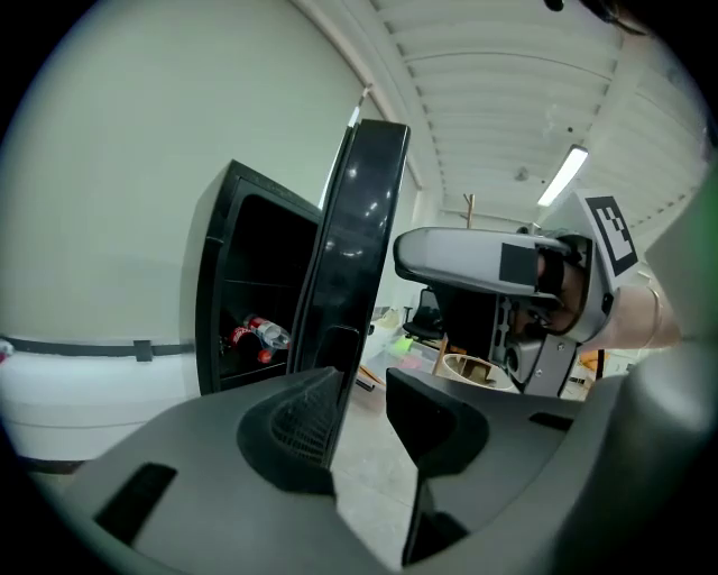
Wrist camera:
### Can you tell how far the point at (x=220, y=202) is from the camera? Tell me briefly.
Looking through the camera, the point at (x=220, y=202) is about 16.8 centimeters away.

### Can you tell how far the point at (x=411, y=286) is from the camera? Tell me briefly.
Looking through the camera, the point at (x=411, y=286) is about 251.5 centimeters away.

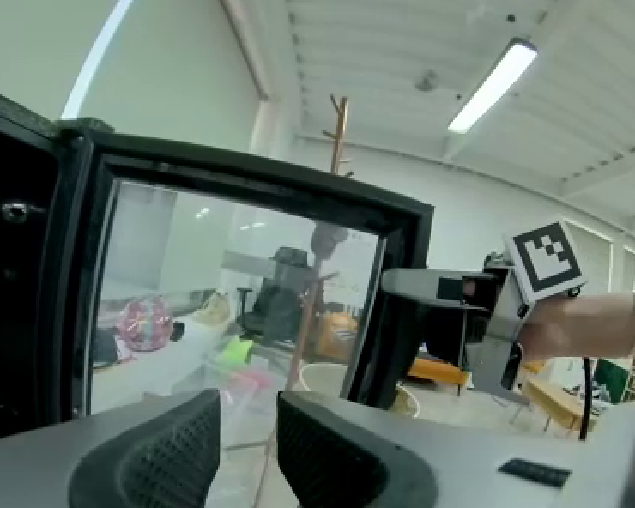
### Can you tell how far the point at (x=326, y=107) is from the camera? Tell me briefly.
Looking through the camera, the point at (x=326, y=107) is about 301.6 centimeters away.

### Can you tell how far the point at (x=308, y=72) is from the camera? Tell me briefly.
Looking through the camera, the point at (x=308, y=72) is about 242.7 centimeters away.

